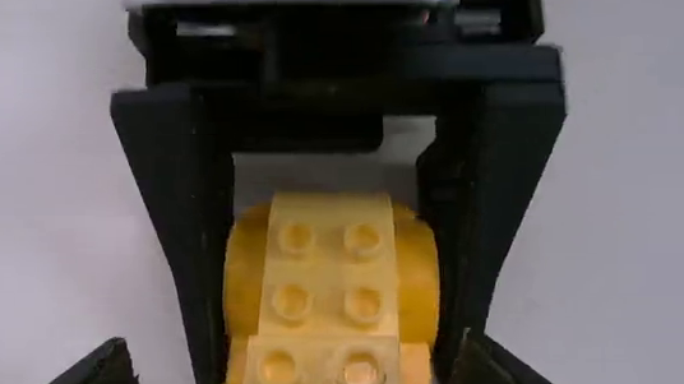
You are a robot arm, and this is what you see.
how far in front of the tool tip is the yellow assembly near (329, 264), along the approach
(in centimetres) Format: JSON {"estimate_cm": 3.0}
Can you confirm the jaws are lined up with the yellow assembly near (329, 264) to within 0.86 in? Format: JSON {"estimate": true}
